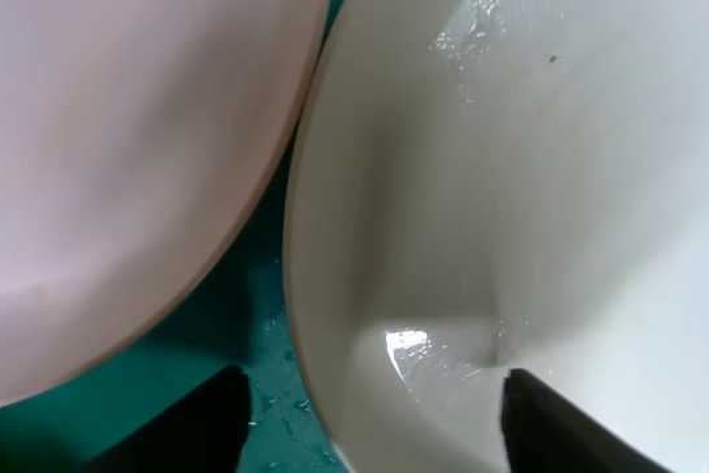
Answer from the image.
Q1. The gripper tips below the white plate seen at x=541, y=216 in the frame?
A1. yes

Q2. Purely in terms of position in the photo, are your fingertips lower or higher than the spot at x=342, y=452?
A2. higher

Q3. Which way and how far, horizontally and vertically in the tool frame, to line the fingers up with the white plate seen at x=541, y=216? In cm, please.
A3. 3.8cm right and 3.5cm up

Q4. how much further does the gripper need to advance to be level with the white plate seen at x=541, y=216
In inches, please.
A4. 0.7in

